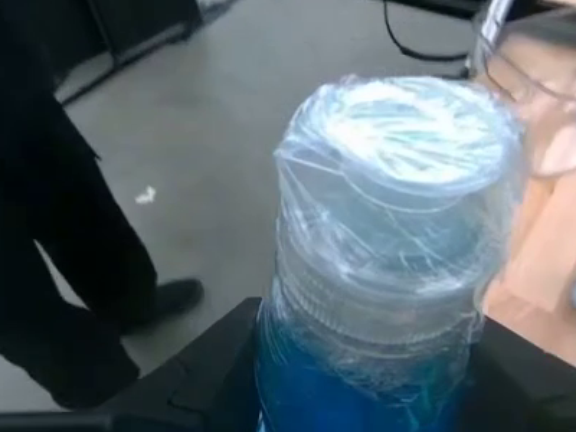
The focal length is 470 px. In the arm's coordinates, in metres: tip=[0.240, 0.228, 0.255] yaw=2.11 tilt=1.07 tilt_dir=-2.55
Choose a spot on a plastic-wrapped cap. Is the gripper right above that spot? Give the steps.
Plastic-wrapped cap: at (398, 146)
Where the gripper would land: (344, 315)
Gap right in the image ≈ 0.010 m
Gap up in the image ≈ 0.002 m
Image right, in the arm's axes = (cos(yaw), sin(yaw)) = (cos(2.11), sin(2.11)) = (-0.513, 0.858)
Image up, in the arm's axes = (-sin(yaw), cos(yaw)) = (-0.858, -0.513)
Move = gap right × image right + gap up × image up = 0.010 × (-0.513, 0.858) + 0.002 × (-0.858, -0.513) = (-0.007, 0.008) m
Goal = tip + move = (0.240, 0.228) + (-0.007, 0.008) = (0.233, 0.236) m
Length of the move = √((-0.007)² + 0.008²) = 0.011 m
Lined up (within 0.02 m)? 0.011 < 0.02, so yes
